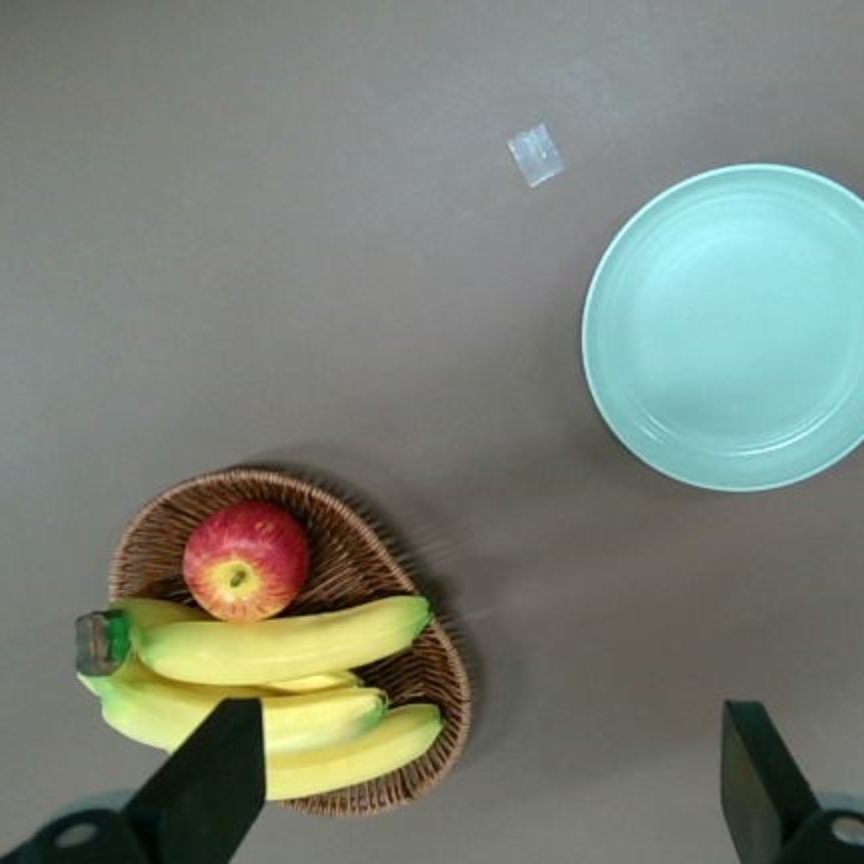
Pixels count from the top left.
The camera is separated from the pale green plate at (x=749, y=321) by 18.8 in.
For the fingertips to be even with the wicker basket at (x=359, y=567), the arm must advance 14.1 in.
With the gripper as reference, the wicker basket at (x=359, y=567) sits to the left.
To bring the tool in line with the pale green plate at (x=749, y=321), nudge it right.
